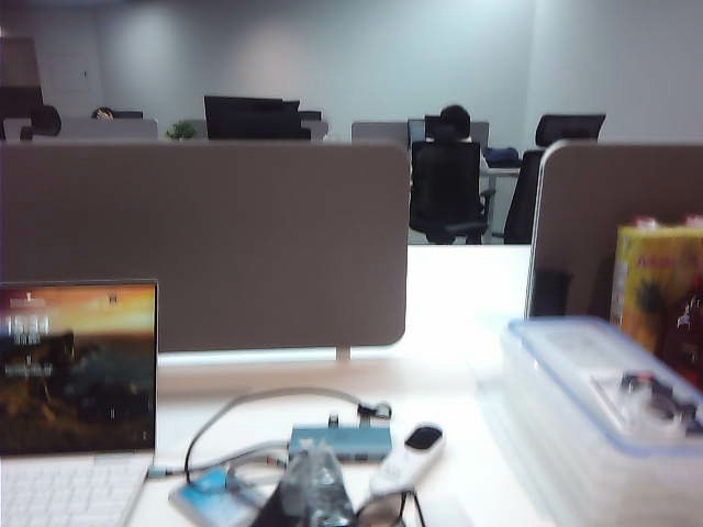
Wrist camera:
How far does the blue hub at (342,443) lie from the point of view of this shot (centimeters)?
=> 58.7 cm.
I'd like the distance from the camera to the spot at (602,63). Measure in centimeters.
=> 329.0 cm.
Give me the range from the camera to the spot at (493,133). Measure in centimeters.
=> 467.8 cm.
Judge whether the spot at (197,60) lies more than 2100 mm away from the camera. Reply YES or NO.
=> YES.
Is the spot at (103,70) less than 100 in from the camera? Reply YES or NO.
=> NO.
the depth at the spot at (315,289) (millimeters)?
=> 771 mm.
